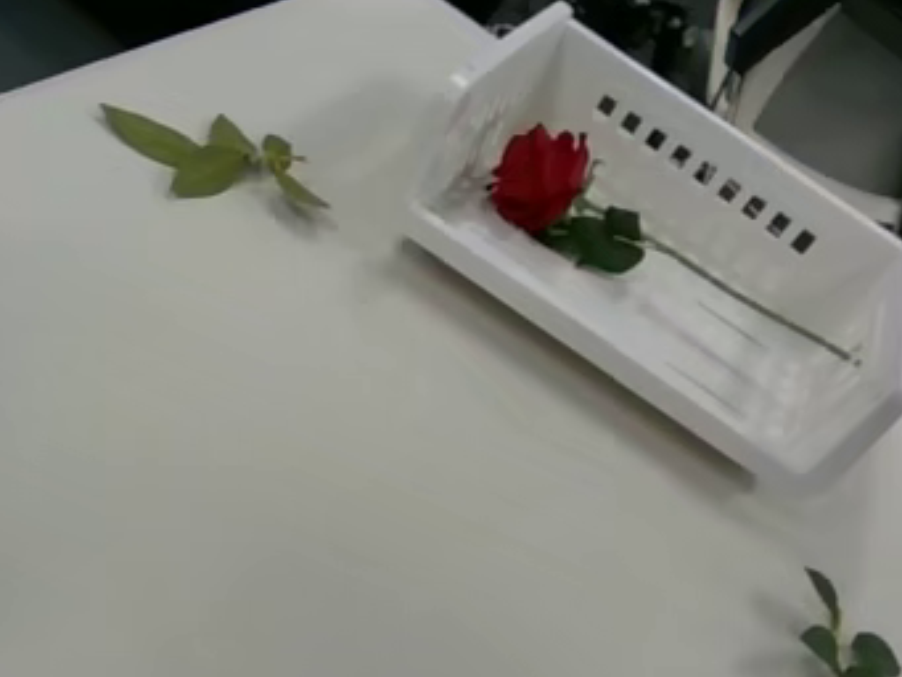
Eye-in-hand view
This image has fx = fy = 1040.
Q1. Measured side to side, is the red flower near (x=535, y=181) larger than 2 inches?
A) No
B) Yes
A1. B)

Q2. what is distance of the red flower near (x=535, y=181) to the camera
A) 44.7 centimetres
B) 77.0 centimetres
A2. B)

